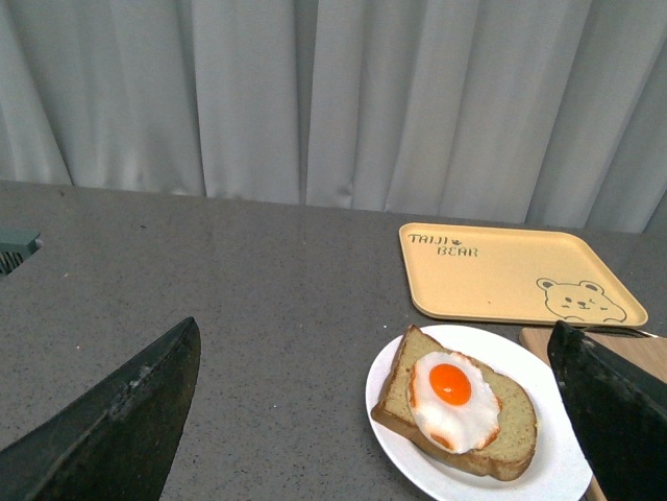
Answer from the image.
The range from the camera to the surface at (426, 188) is 734 millimetres.
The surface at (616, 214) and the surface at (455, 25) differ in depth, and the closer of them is the surface at (455, 25).
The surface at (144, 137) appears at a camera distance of 708 millimetres.
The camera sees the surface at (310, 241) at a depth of 669 millimetres.
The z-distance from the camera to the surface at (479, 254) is 668 millimetres.
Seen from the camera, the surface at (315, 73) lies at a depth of 629 millimetres.
